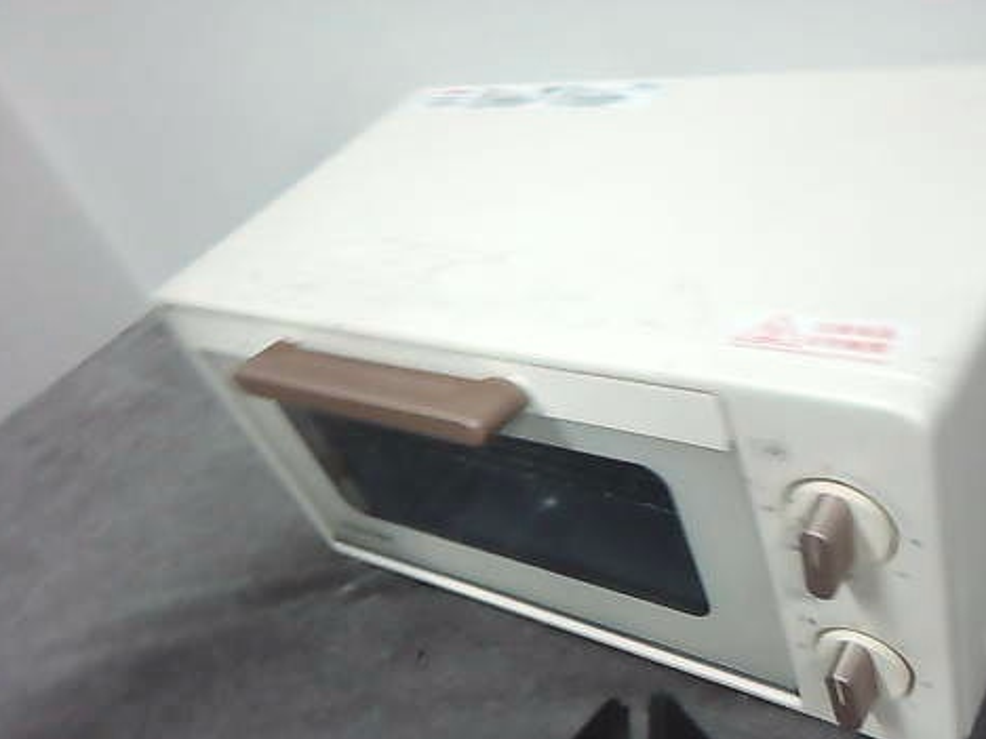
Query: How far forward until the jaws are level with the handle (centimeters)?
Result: Approximately 21.9 centimetres.
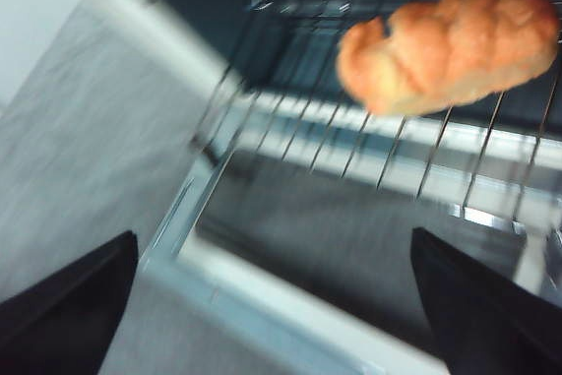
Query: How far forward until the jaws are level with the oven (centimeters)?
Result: Approximately 19.8 centimetres.
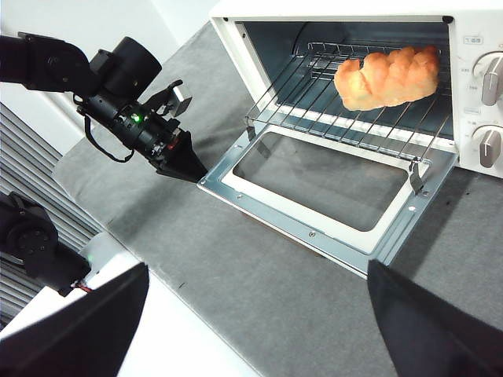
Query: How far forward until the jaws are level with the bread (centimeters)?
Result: Approximately 26.5 centimetres.
